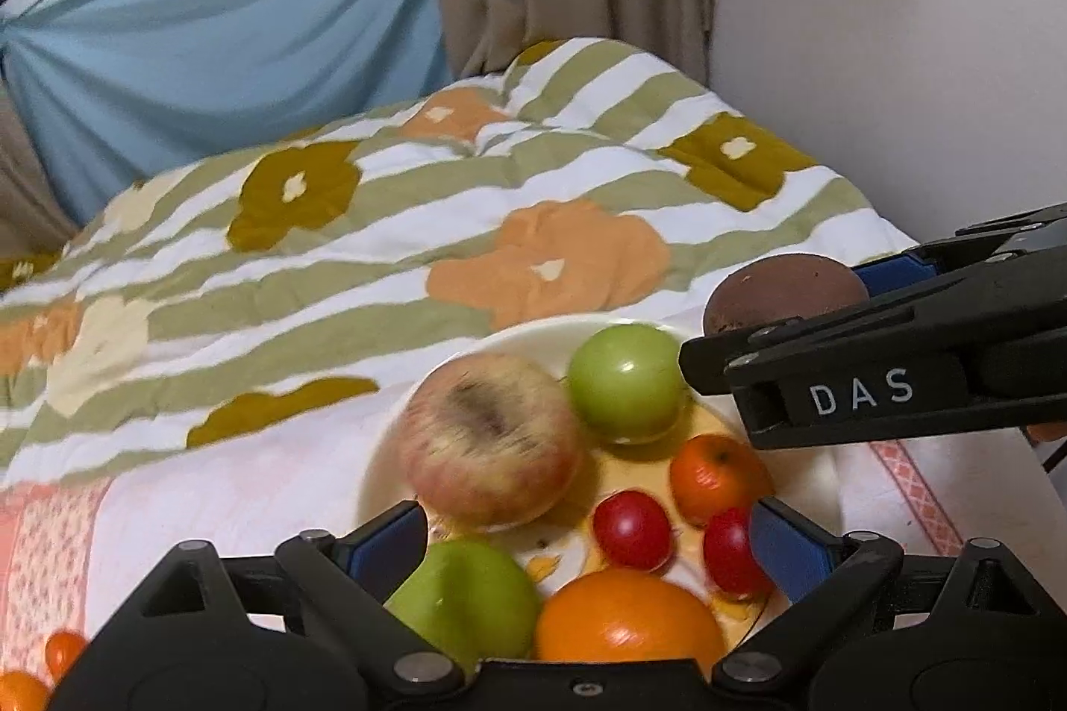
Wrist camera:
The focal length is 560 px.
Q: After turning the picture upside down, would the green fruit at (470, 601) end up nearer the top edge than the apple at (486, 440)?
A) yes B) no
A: A) yes
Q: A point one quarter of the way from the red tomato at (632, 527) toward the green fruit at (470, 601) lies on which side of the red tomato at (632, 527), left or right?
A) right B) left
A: B) left
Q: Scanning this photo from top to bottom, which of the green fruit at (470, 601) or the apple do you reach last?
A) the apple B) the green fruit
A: B) the green fruit
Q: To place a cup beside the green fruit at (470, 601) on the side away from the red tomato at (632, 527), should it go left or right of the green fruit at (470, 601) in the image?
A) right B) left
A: B) left
